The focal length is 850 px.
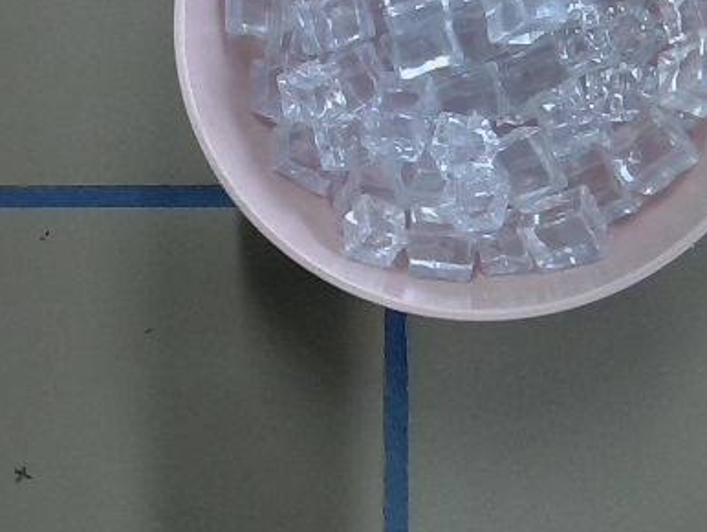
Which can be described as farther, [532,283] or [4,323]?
[4,323]

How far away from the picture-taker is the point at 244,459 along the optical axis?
37.5 centimetres

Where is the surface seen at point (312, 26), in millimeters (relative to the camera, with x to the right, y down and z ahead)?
(-16, -91, 317)

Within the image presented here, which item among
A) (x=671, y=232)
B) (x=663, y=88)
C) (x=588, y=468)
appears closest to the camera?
(x=671, y=232)

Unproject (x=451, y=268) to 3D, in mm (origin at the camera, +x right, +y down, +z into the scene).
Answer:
(35, 1, 307)

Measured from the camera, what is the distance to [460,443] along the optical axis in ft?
1.209

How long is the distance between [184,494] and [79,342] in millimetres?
82

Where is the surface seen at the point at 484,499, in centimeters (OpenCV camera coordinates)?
(5.5, 9.8, 36.7)

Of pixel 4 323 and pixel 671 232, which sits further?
pixel 4 323

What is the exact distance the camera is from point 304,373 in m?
0.374

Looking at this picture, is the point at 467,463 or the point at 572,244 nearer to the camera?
the point at 572,244

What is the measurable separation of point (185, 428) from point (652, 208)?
215 mm

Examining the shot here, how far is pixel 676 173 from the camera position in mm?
307

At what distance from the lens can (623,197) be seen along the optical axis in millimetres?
310

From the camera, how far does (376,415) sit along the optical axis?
0.371m

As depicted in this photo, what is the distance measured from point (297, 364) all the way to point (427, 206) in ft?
0.343

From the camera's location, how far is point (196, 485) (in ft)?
1.236

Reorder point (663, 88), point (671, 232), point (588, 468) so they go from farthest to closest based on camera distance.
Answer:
point (588, 468) > point (663, 88) > point (671, 232)

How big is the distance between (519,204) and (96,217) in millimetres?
192

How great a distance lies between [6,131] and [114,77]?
0.057m

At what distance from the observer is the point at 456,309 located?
0.909 ft

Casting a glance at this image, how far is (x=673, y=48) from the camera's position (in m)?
0.303

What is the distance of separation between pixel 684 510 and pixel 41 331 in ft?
0.944
